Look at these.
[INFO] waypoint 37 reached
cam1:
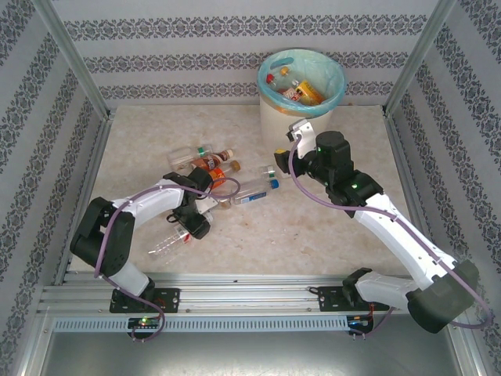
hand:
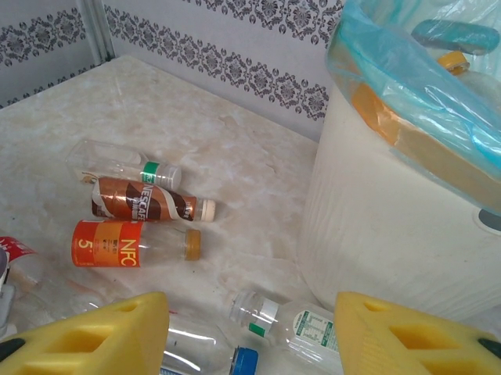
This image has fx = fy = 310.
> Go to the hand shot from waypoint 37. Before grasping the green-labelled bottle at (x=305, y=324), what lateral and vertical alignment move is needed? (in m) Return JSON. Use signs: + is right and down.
{"right_m": 0.057, "down_m": 0.189}
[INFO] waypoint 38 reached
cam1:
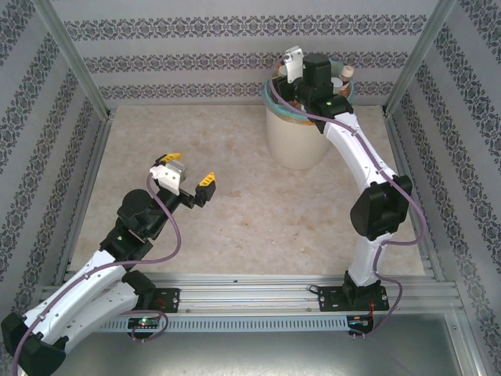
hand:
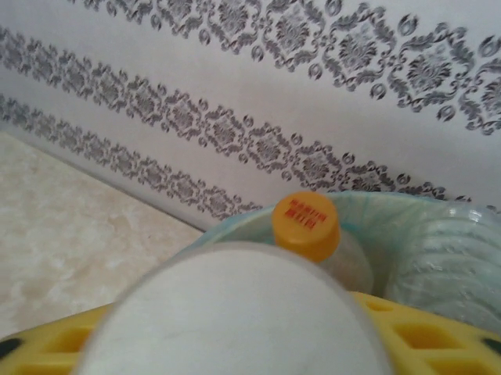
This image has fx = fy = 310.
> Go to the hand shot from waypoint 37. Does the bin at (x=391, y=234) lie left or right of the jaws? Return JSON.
{"value": "right"}
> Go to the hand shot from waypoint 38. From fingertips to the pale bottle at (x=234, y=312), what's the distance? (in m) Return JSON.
{"value_m": 0.040}
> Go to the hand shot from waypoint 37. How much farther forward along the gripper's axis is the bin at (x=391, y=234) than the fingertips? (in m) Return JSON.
{"value_m": 0.121}
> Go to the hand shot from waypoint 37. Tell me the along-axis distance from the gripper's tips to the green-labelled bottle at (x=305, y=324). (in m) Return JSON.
{"value_m": 0.155}
